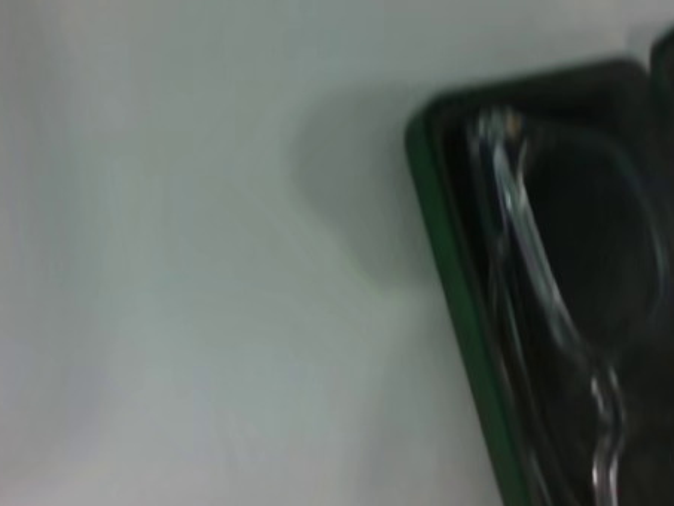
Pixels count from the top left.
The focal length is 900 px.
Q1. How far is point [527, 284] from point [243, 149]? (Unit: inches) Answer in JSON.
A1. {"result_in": 3.0}

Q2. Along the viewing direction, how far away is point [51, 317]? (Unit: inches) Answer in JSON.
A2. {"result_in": 8.1}

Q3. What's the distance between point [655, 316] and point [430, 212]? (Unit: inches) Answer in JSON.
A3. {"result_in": 2.4}

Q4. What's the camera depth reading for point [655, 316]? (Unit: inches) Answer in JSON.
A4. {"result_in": 9.0}

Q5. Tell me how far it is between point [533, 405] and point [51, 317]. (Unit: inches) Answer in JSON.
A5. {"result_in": 4.6}

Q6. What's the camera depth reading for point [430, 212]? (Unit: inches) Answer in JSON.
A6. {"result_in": 9.0}

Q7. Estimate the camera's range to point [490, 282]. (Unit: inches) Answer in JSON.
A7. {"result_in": 8.8}

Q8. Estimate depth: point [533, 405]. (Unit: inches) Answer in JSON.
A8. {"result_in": 8.7}

